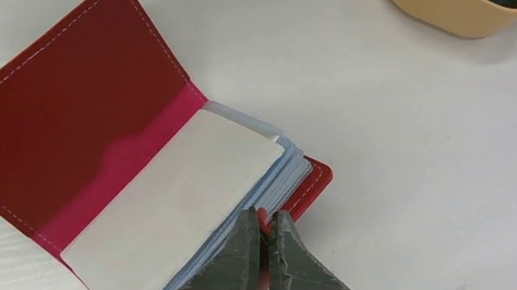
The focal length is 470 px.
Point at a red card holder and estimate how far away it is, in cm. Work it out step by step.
Pixel: (50, 136)
Edge pixels: (13, 59), (136, 174)
Span in the image = √((136 − 13)² + (174 − 59)²) = 168 px
True span ≈ 6.8 cm
Depth = focal length × true span ÷ span in the image = 470 × 6.8 ÷ 168 = 19.0 cm
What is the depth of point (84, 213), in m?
0.207
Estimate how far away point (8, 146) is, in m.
0.183
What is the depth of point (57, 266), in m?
0.212
